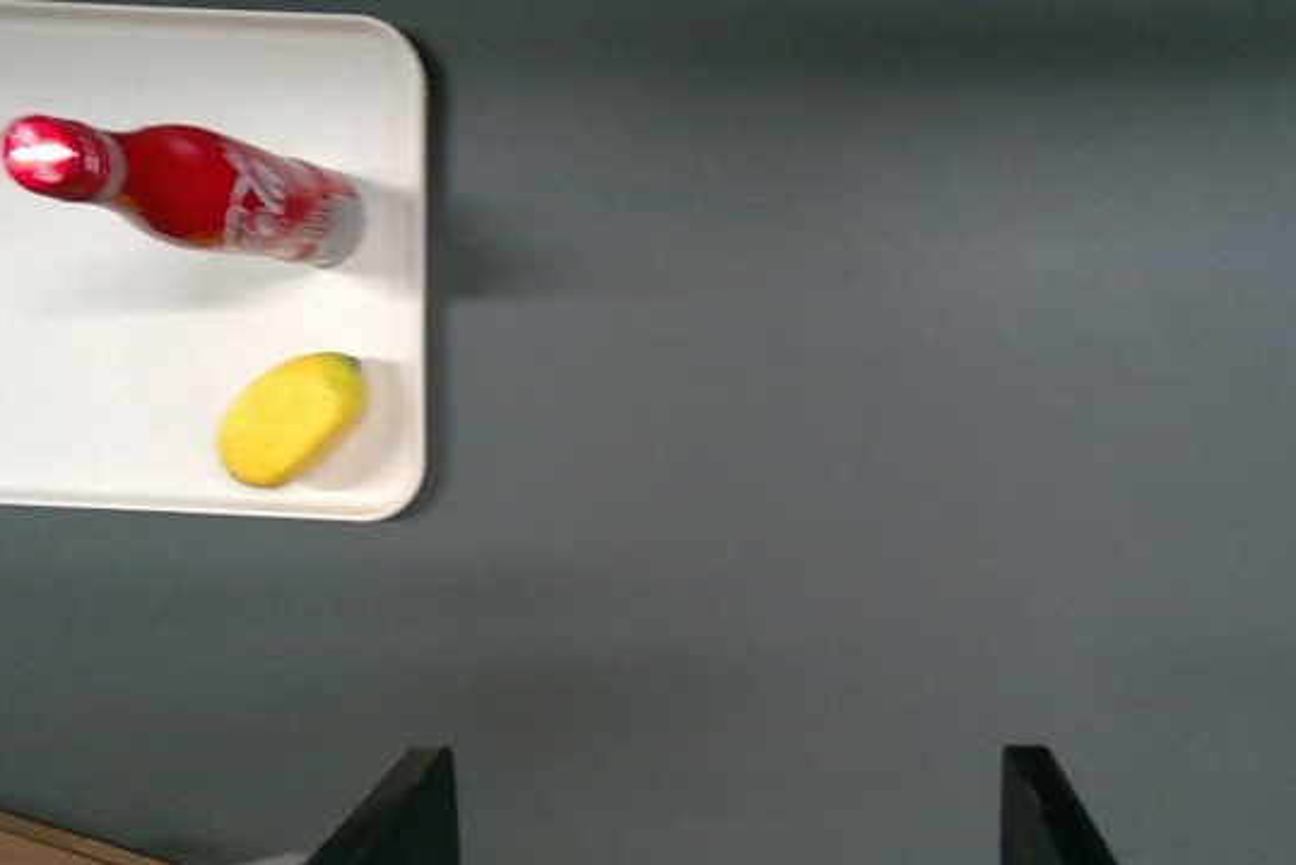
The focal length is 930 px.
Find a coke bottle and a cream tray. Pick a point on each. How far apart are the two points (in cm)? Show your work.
Coke bottle: at (203, 191), depth ≈ 36.9 cm
Cream tray: at (95, 326), depth ≈ 50.4 cm
Offset in the image plane ≈ 14.9 cm
Depth offset = 50.4 - 36.9 = 13.5 cm
Distance = √(offset in the image plane² + depth offset²) = √(14.9² + 13.5²) = 20.1 cm
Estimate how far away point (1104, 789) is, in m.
0.53
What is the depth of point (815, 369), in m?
0.50
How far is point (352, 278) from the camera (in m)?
0.50
